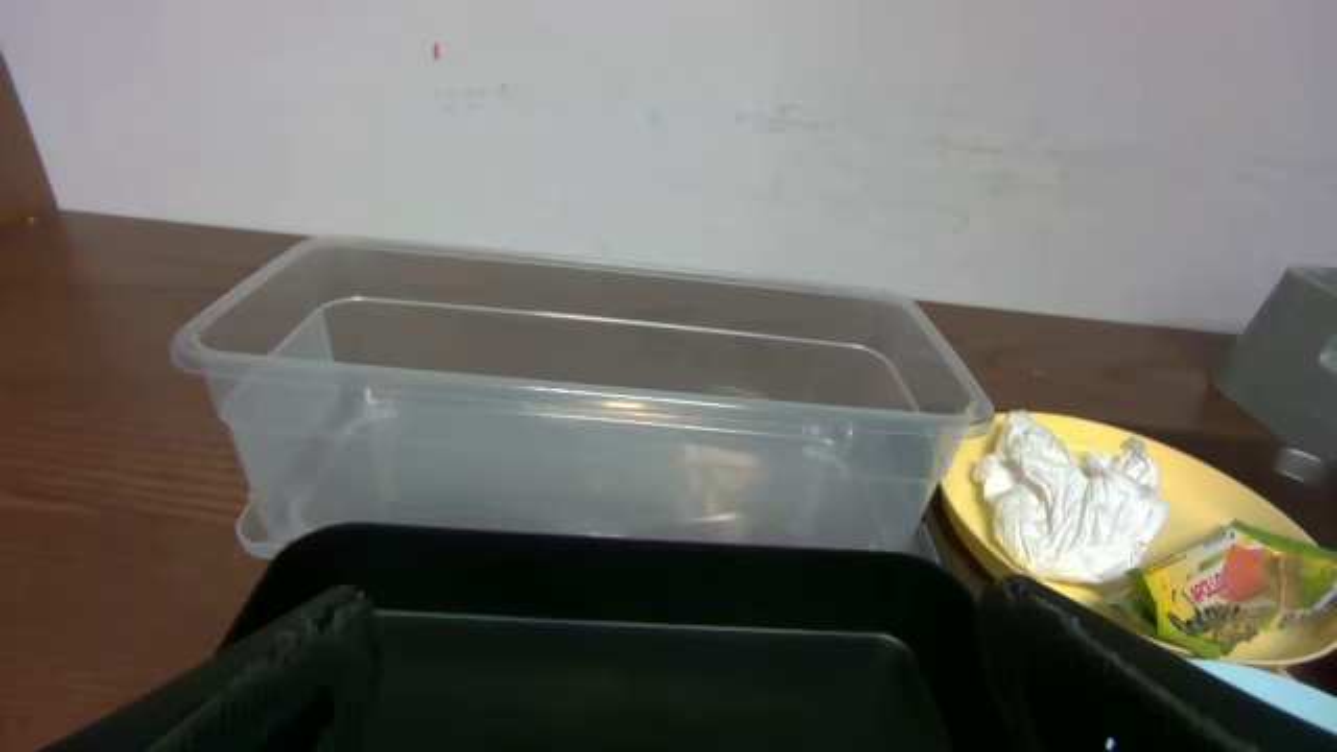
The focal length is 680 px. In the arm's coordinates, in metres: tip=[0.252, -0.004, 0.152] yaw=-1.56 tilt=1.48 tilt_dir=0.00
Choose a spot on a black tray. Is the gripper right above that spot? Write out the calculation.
Black tray: pixel (625, 606)
Where the gripper would land: below the picture
Offset right in the picture ≈ 0.000 m
Offset up in the picture ≈ 0.132 m
Picture right, in the arm's axes = (cos(yaw), sin(yaw)) = (cos(-1.56), sin(-1.56)) = (0.011, -1.000)
Picture up, in the arm's axes = (-sin(yaw), cos(yaw)) = (1.000, 0.011)
Move = offset right × picture right + offset up × picture up = 0.000 × (0.011, -1.000) + 0.132 × (1.000, 0.011) = (0.132, 0.001) m
Target = tip + move = (0.252, -0.004) + (0.132, 0.001) = (0.384, -0.003) m
Distance to move = √(0.132² + 0.001²) = 0.132 m
Lined up (within 0.02 m)? 0.132 ≥ 0.02, so no
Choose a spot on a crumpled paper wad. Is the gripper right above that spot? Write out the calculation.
Crumpled paper wad: pixel (1066, 491)
Where the gripper would land: below the picture
Offset right in the picture ≈ 0.216 m
Offset up in the picture ≈ 0.198 m
Picture right, in the arm's axes = (cos(yaw), sin(yaw)) = (cos(-1.56), sin(-1.56)) = (0.011, -1.000)
Picture up, in the arm's axes = (-sin(yaw), cos(yaw)) = (1.000, 0.011)
Move = offset right × picture right + offset up × picture up = 0.216 × (0.011, -1.000) + 0.198 × (1.000, 0.011) = (0.200, -0.214) m
Target = tip + move = (0.252, -0.004) + (0.200, -0.214) = (0.452, -0.218) m
Distance to move = √(0.200² + (-0.214)²) = 0.293 m
Lined up (within 0.02 m)? 0.293 ≥ 0.02, so no
